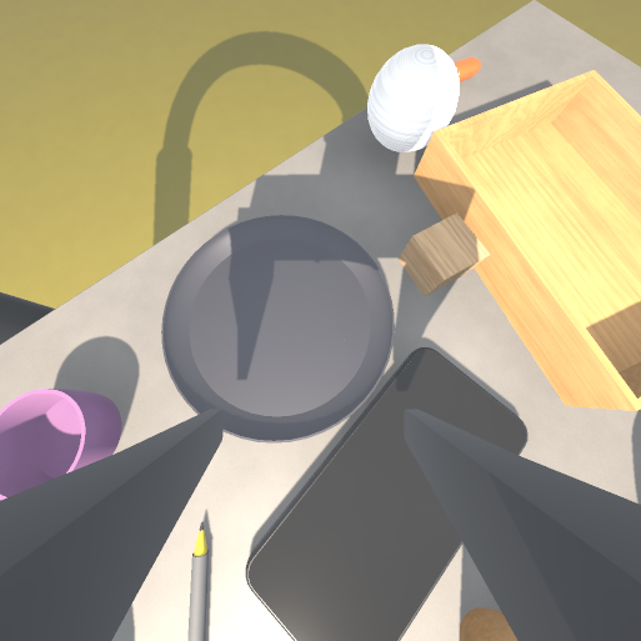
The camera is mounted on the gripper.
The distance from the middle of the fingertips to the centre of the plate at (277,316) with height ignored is 0.060 meters.
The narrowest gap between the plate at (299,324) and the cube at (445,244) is 0.020 meters.
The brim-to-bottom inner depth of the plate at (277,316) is 0.009 meters.
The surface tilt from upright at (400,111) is 26 degrees.
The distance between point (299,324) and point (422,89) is 0.153 meters.
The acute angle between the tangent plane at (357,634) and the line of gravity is 90 degrees.
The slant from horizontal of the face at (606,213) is 0 degrees.
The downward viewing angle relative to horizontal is 77 degrees.
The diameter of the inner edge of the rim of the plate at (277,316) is 0.134 meters.
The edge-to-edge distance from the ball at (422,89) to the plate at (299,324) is 0.070 meters.
